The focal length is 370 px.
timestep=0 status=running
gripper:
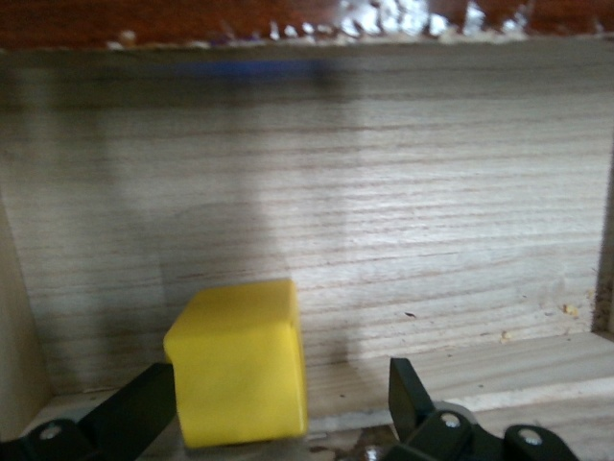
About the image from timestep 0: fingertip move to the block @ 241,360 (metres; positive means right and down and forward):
(-0.02, -0.01, -0.02)
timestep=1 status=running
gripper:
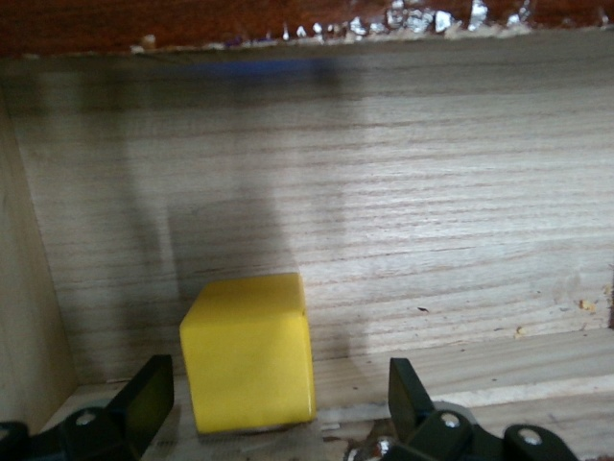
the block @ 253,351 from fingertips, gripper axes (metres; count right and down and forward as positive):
(-0.01, -0.02, -0.02)
